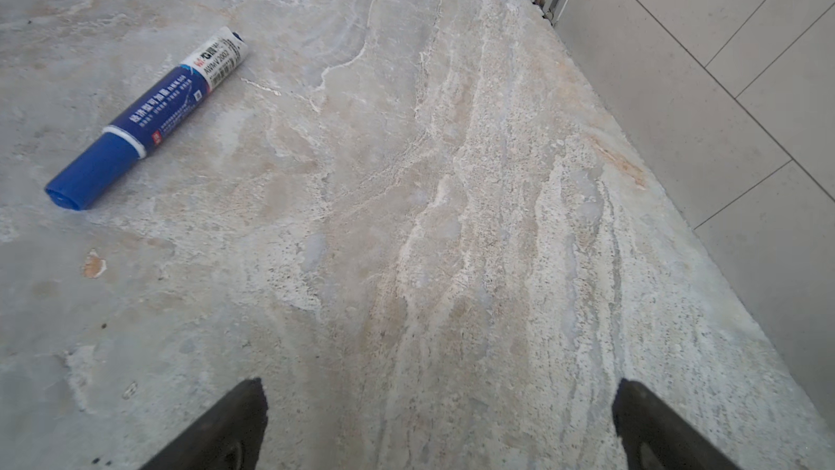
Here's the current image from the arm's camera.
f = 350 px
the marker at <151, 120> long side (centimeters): 13
